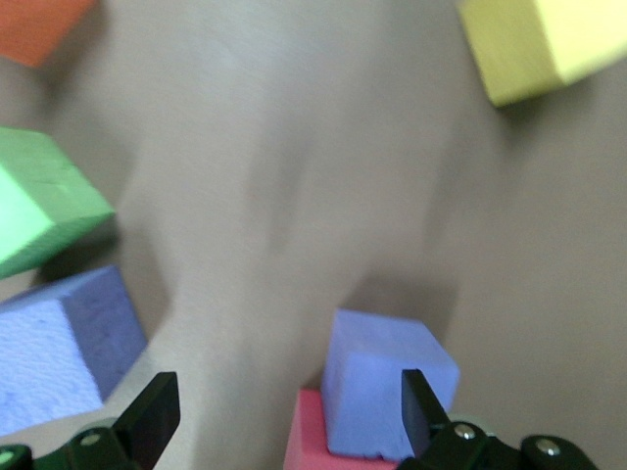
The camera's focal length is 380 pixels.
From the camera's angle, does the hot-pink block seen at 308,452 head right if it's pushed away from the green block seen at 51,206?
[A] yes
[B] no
A
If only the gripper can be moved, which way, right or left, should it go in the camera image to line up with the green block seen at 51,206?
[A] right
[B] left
B
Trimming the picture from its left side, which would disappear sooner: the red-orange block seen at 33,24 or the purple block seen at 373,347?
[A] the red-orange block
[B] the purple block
A
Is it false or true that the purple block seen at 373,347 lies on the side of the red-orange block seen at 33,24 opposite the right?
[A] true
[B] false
B
